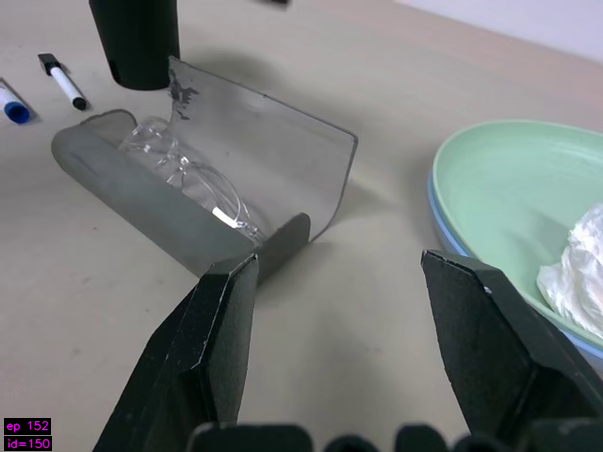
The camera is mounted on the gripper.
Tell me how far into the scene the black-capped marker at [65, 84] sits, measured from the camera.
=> 10.9 in
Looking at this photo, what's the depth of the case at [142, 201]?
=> 6.7 in
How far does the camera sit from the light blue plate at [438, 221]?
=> 7.2 in
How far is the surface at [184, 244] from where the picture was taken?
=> 6.3 in
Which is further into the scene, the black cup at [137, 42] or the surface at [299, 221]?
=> the black cup at [137, 42]
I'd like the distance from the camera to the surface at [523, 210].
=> 9.1 in
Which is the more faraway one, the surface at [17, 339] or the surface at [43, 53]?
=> the surface at [43, 53]
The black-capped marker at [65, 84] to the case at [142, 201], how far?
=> 6.9 in
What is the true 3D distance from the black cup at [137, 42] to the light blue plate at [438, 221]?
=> 9.4 in
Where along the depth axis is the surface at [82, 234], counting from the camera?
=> 7.5 in
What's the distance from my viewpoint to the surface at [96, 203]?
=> 8.2 in
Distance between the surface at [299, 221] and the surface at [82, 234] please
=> 4.5 in
